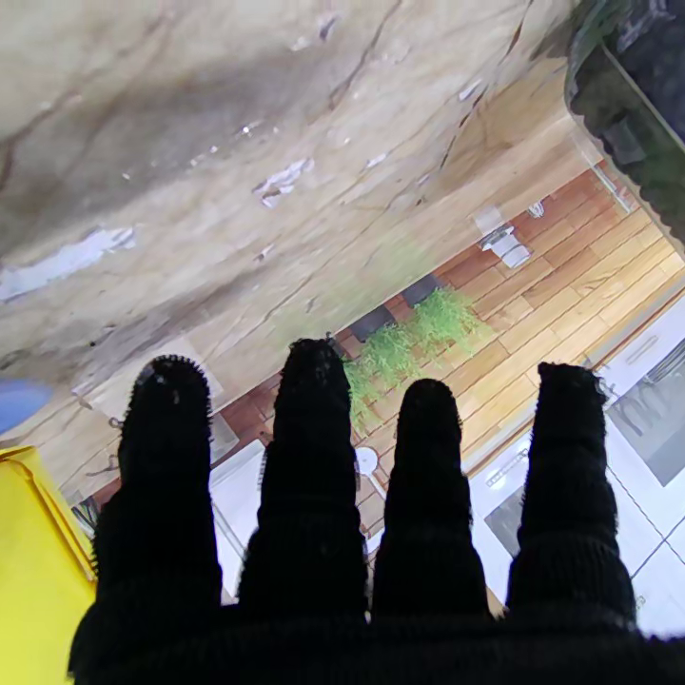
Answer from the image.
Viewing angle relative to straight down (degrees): 85
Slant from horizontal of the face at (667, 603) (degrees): 85
